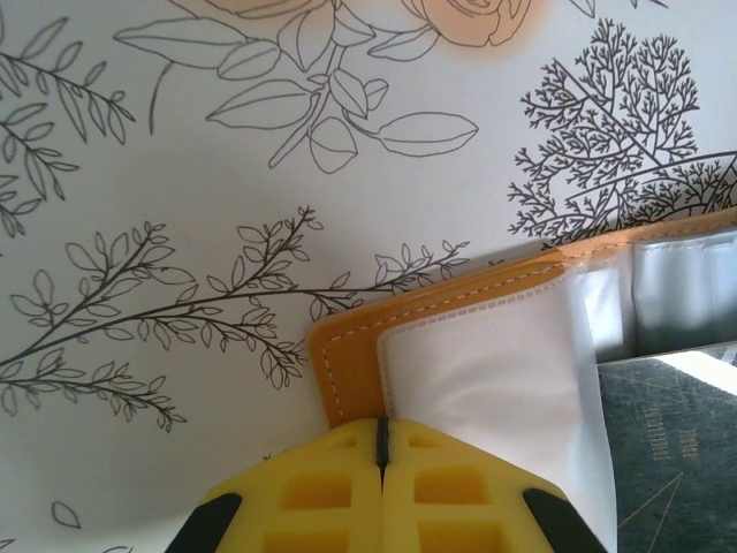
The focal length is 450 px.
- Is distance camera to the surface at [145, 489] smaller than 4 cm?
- No
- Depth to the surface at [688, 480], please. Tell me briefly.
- That's 11.4 cm.
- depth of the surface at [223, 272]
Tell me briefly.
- It's about 8.2 cm away.
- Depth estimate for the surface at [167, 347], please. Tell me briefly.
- Maybe 8.1 cm.
